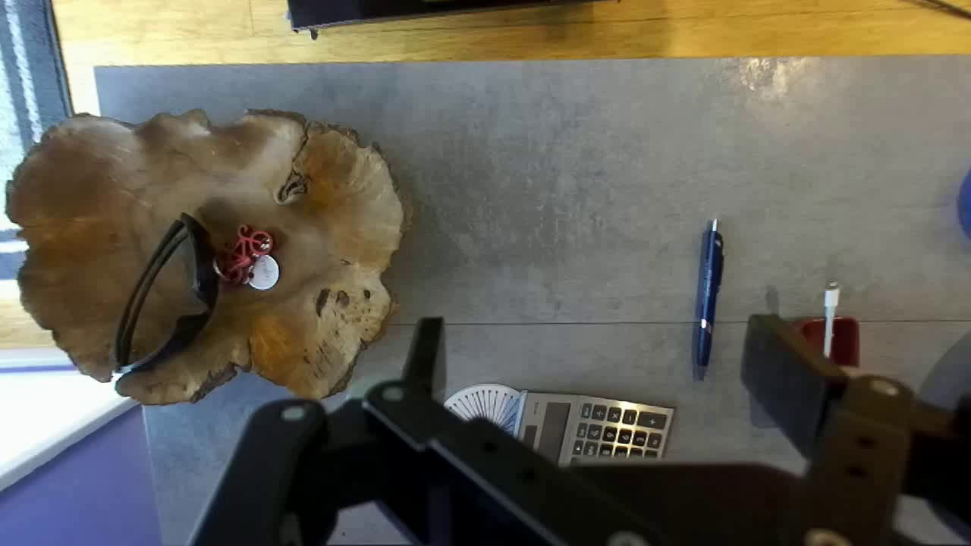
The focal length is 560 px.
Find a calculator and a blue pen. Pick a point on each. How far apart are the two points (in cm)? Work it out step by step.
Calculator: pixel (581, 429), depth: about 49.5 cm
Blue pen: pixel (713, 252), depth: about 46.8 cm
Offset across the image: about 18.9 cm
Depth offset = 49.5 - 46.8 = 2.7 cm
Straight-line distance = sqrt(offset across the image^2 + depth offset^2) = sqrt(18.9^2 + 2.7^2) = 19.1 cm
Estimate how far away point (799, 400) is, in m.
0.13
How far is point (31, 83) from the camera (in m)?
1.31
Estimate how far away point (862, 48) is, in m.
1.21
